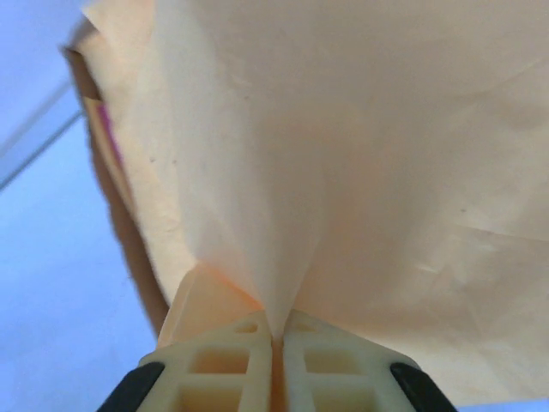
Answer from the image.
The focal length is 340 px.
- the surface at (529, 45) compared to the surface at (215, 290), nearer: surface at (529, 45)
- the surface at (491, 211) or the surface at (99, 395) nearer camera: surface at (491, 211)
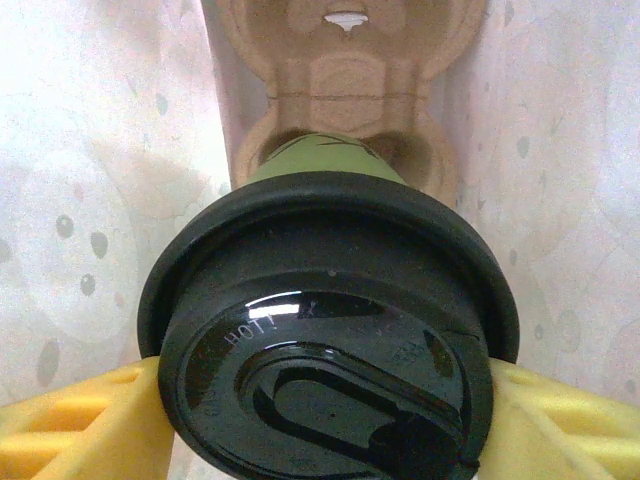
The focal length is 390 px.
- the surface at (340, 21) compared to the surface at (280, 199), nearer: surface at (280, 199)
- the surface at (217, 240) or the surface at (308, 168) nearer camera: surface at (217, 240)
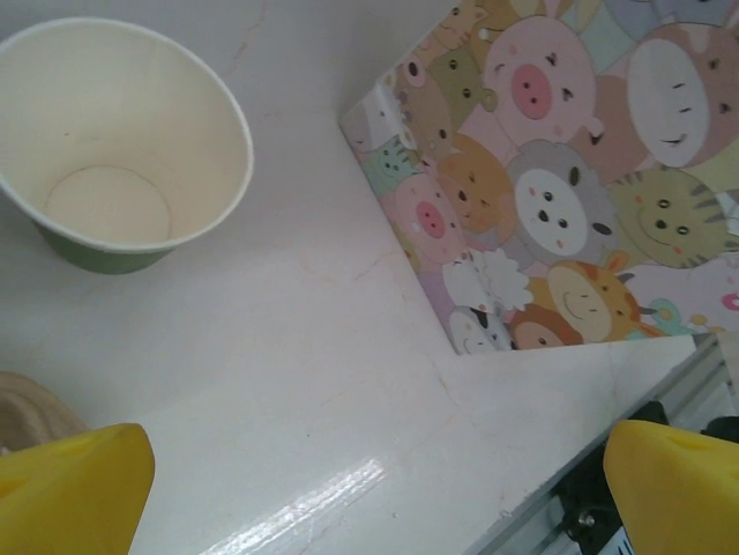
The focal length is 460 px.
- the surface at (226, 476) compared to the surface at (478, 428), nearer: surface at (226, 476)
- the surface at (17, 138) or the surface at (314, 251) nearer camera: surface at (17, 138)
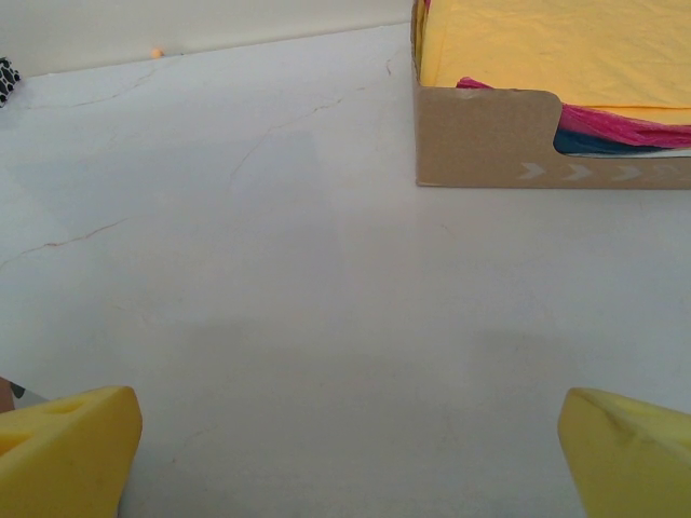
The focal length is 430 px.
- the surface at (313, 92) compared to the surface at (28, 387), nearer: surface at (28, 387)
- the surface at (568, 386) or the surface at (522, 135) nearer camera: surface at (568, 386)
